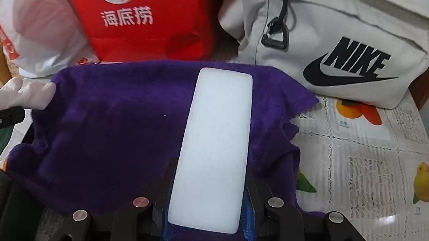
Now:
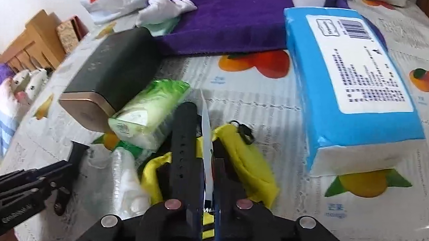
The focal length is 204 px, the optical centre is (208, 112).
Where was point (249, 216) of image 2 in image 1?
on the gripper
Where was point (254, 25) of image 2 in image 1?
hidden
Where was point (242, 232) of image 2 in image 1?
on the gripper
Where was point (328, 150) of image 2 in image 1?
out of view
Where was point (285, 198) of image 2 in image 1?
out of view
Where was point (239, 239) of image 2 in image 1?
on the gripper
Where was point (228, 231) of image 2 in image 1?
on the gripper
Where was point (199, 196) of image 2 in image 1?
on the gripper
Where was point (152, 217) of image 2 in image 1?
on the gripper
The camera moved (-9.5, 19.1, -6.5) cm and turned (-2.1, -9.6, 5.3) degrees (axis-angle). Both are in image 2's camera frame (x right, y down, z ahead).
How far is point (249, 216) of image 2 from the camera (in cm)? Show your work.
Match in image 1: it moves with the camera, so can't triangulate
Estimated depth ≈ 7.0 cm
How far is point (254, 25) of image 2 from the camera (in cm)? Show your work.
Match in image 1: hidden, so can't triangulate
Estimated depth ≈ 20.7 cm
